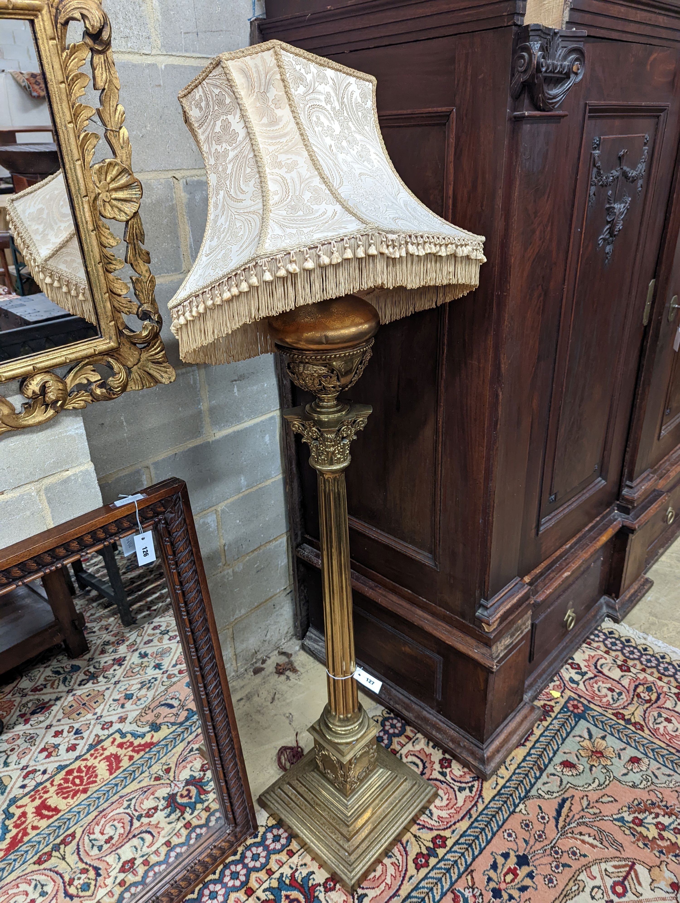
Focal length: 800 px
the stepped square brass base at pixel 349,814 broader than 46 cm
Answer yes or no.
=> no
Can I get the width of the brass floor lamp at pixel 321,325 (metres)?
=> approximately 0.538 m
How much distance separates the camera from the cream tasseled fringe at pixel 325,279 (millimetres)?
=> approximately 1317 mm
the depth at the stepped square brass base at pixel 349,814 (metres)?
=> approximately 1.961 m
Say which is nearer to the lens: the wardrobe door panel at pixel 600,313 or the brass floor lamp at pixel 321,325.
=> the brass floor lamp
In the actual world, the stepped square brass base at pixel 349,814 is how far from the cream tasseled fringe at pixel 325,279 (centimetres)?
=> approximately 134.4 cm
